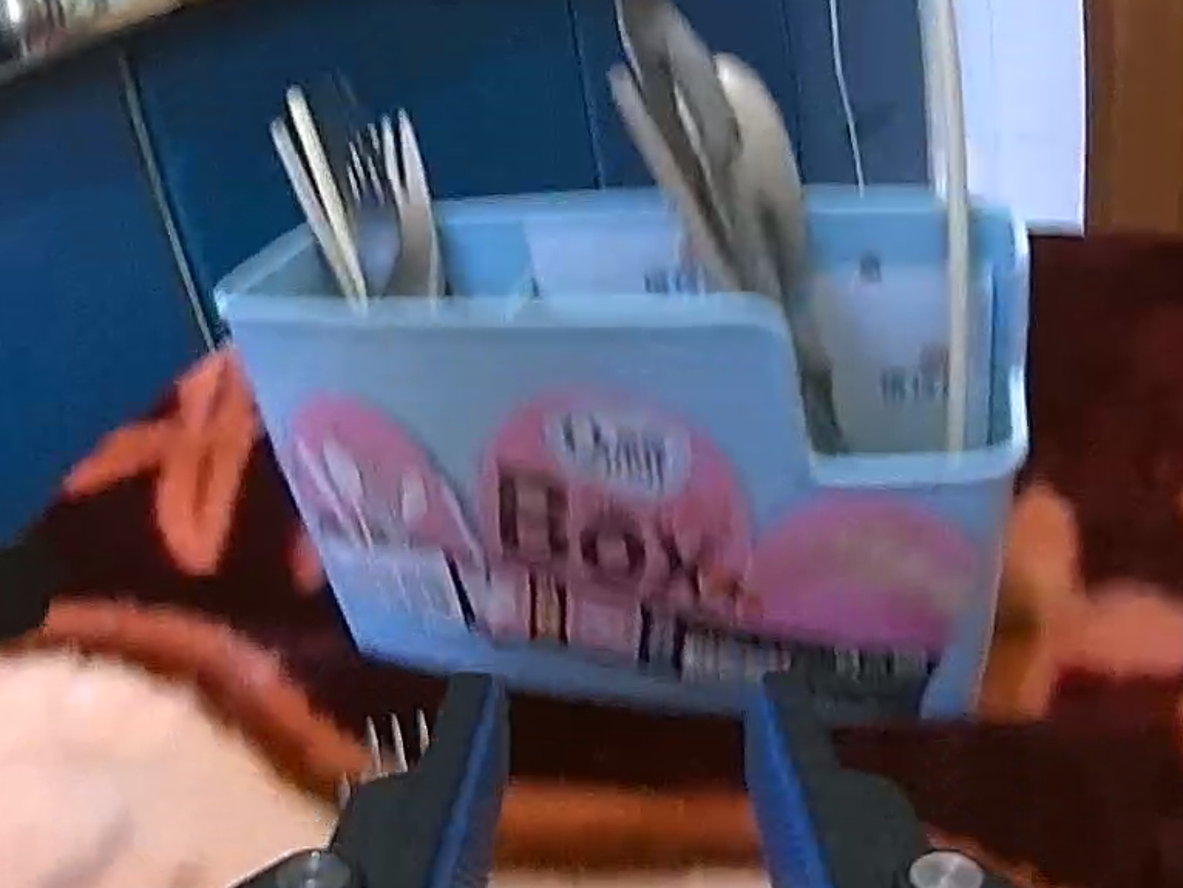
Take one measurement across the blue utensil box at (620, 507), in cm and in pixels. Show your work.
Actual size ≈ 13.0 cm
Opposite edges: (618, 701), (624, 191)
Apparent size = √((624 − 618)² + (701 − 191)²) = 510 px
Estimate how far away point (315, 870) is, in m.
0.08
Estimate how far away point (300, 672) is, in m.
0.27
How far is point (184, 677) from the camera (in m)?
0.27
